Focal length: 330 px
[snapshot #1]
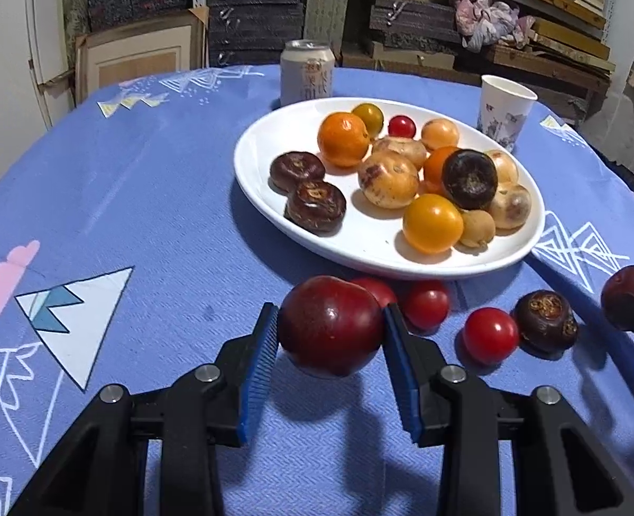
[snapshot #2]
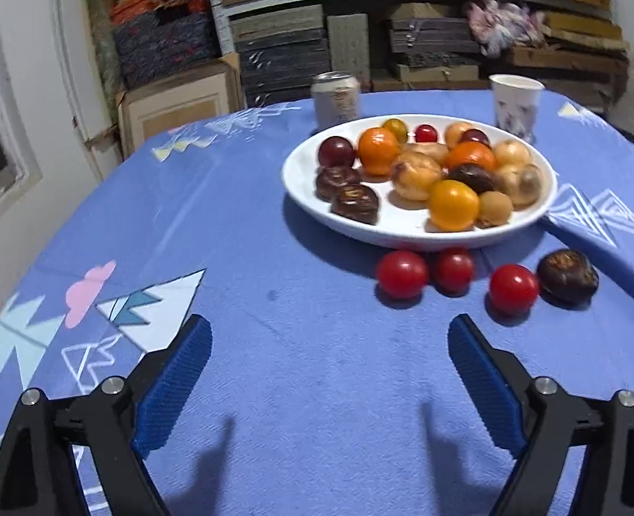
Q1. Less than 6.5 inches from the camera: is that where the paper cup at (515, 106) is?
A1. no

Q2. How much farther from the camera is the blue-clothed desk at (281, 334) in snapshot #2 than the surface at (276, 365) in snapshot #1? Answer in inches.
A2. 1.5 inches

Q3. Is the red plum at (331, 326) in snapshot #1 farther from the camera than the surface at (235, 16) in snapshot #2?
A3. no

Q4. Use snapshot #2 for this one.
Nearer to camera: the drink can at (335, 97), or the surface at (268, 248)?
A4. the surface at (268, 248)

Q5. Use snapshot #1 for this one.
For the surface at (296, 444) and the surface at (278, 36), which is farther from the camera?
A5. the surface at (278, 36)

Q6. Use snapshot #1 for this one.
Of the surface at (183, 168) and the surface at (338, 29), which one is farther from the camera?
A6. the surface at (338, 29)

